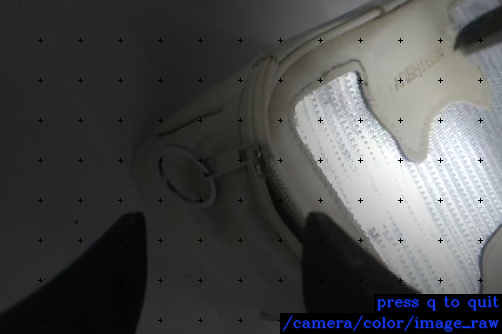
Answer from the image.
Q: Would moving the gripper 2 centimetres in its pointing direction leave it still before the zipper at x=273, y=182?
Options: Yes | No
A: Yes
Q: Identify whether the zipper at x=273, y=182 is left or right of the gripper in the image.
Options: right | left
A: right
